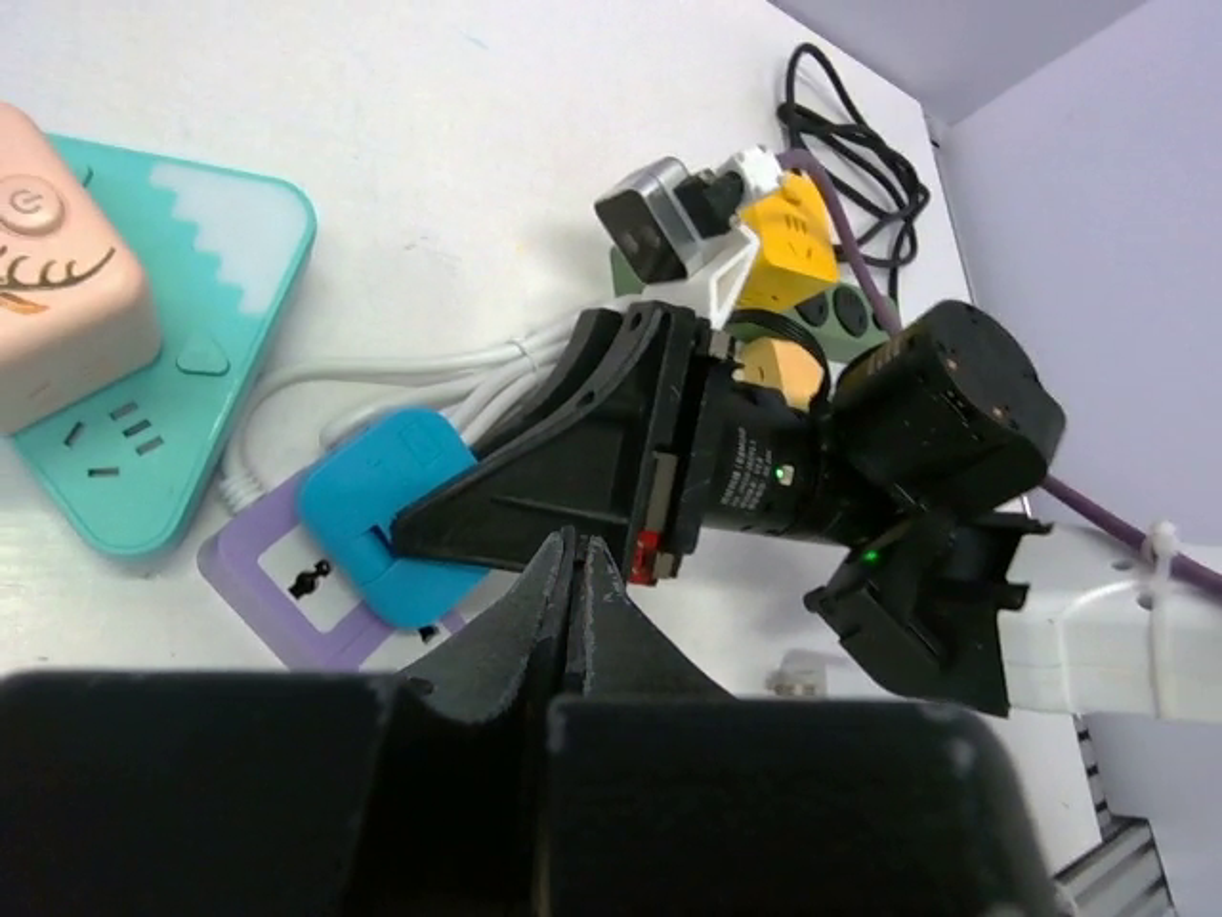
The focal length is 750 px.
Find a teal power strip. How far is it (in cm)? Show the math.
Position in the image: (125, 459)
Edge pixels: (110, 554), (188, 162)
Size in pixels = sqrt((188 - 110)^2 + (554 - 162)^2) = 400 px
Physical size: about 12.6 cm
Distance = focal length * physical size / size in pixels = 750 * 12.6 / 400 = 23.6 cm
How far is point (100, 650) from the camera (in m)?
0.23
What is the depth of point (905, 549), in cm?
29.0
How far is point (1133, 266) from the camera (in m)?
0.66
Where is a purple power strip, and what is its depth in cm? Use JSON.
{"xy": [260, 530], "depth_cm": 24.2}
